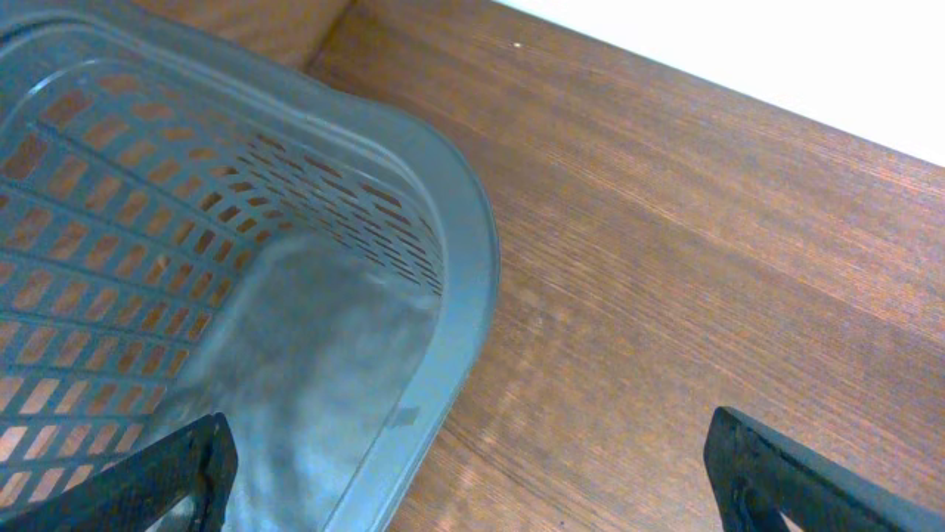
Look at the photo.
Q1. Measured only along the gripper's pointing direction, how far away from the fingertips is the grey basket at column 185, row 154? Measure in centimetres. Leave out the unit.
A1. 27.4

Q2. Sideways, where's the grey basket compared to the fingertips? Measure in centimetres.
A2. 21.0 to the left

